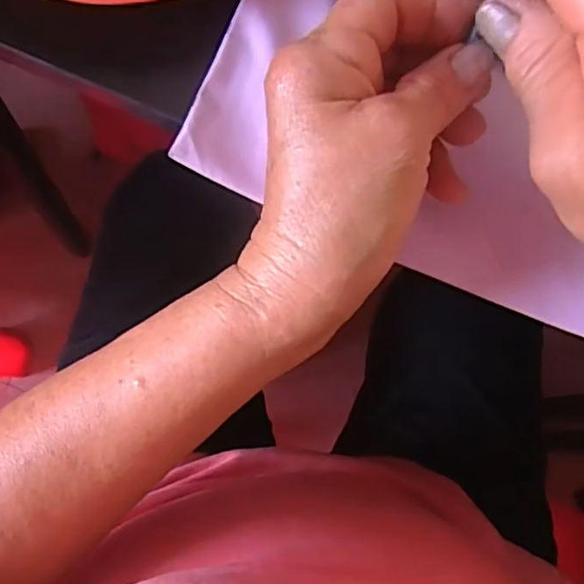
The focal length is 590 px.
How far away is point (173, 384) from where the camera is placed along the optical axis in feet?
0.702

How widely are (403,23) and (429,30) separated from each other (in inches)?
0.49

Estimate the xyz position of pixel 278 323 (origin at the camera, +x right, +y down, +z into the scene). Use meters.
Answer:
(-0.006, 0.013, 0.211)

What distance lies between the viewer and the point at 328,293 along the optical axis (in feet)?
0.681

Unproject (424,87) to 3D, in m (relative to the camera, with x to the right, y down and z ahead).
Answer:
(0.044, -0.067, 0.221)

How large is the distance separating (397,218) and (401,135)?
26 mm

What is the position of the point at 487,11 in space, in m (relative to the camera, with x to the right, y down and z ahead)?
(0.065, -0.093, 0.226)

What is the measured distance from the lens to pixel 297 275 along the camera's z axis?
0.681 feet

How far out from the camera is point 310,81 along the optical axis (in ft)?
0.668

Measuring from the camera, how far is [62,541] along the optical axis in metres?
0.231

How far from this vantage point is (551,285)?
0.909 feet

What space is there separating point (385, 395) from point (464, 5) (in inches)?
12.50

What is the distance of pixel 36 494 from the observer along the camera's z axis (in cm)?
21.7

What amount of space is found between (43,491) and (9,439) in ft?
0.082

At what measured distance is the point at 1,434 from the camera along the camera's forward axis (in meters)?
0.223

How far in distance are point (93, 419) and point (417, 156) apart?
5.92 inches

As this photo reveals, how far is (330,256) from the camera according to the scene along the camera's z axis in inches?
8.04

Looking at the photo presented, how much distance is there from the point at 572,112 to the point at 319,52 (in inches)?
3.18
